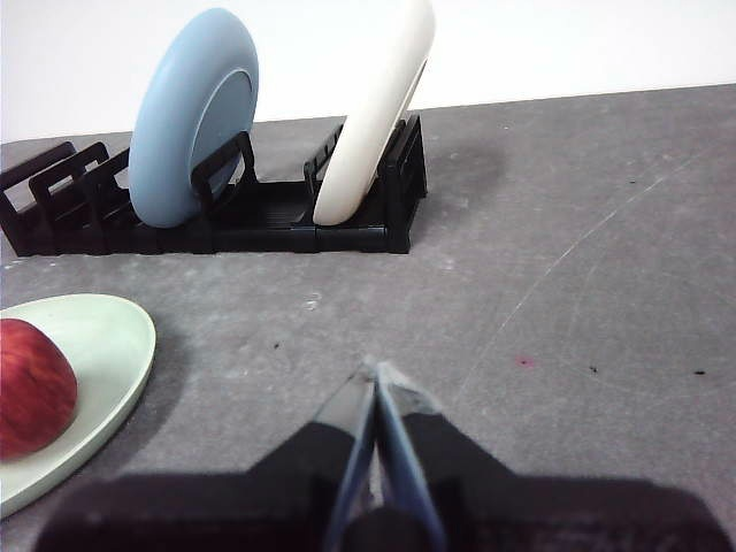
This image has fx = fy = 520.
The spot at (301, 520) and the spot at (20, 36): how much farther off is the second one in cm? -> 76.9
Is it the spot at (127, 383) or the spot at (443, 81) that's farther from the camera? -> spot at (443, 81)
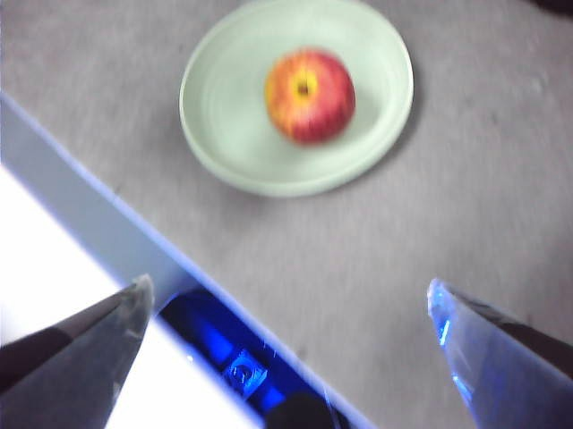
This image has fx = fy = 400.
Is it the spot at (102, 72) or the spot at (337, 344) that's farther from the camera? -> spot at (102, 72)
